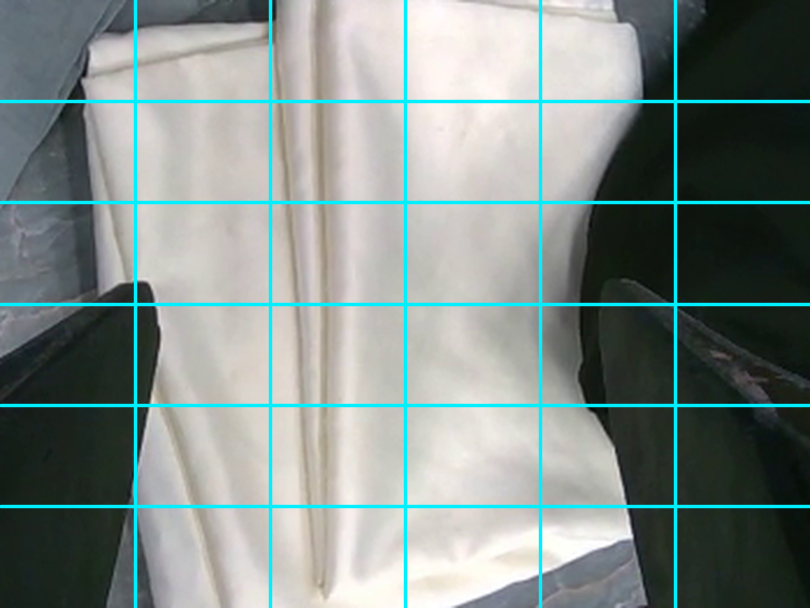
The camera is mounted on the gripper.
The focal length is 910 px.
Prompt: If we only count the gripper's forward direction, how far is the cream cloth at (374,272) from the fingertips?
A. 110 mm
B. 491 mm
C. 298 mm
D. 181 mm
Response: A.

